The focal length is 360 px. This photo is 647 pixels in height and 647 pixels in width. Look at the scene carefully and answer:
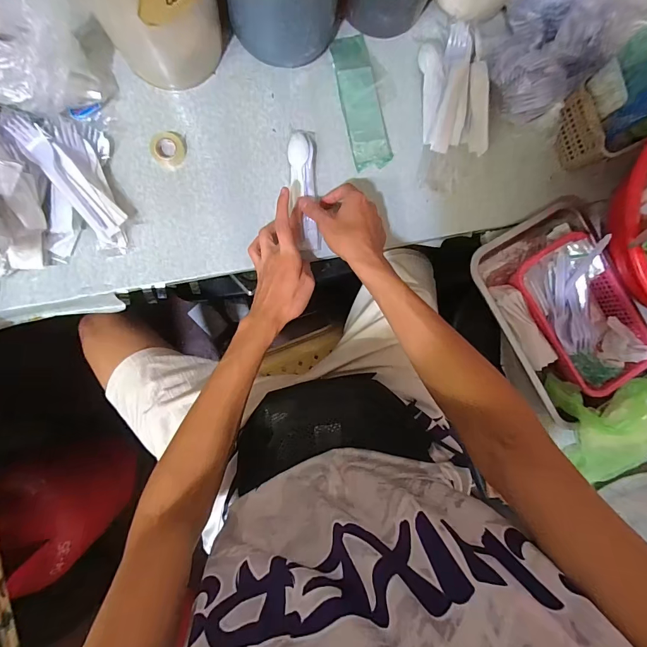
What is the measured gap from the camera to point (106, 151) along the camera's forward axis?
0.495m

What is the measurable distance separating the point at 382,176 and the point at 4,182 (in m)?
0.489

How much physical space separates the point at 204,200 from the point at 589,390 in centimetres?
62.4

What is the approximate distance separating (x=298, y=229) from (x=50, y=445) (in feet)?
2.657

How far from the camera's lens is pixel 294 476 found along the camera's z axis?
0.362 metres

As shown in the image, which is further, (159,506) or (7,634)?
(7,634)

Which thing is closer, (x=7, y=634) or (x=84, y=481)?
(x=7, y=634)

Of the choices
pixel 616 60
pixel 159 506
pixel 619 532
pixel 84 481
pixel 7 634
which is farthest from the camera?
pixel 84 481

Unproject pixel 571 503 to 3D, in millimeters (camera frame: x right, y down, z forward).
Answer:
(180, 131, 259)

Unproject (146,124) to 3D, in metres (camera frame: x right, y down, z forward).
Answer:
(-0.254, -0.284, 0.511)

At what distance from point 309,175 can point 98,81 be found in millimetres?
305

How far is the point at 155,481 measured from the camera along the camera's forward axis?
0.358 meters

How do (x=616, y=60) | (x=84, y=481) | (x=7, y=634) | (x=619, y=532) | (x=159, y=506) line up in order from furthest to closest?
(x=84, y=481)
(x=7, y=634)
(x=616, y=60)
(x=159, y=506)
(x=619, y=532)

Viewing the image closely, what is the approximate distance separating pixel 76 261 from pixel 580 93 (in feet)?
2.431

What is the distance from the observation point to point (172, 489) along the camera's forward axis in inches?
13.77

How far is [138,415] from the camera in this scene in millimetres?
520

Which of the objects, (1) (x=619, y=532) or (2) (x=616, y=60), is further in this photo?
(2) (x=616, y=60)

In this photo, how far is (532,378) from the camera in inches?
20.79

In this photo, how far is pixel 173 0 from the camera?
37.4cm

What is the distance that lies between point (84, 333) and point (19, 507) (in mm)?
498

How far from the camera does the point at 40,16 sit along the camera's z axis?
15.41 inches

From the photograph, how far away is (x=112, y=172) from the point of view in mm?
498

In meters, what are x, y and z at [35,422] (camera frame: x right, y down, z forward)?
(-0.664, 0.228, 0.822)
